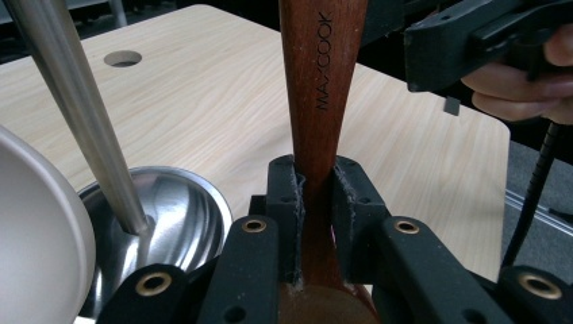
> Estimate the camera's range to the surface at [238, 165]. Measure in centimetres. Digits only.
30.8
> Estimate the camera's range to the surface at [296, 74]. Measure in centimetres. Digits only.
8.5
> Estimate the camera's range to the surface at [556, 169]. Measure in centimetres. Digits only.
140.3
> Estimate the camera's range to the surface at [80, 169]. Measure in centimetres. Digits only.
27.8
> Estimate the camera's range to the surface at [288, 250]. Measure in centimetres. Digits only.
7.8
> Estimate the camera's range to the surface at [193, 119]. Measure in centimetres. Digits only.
34.8
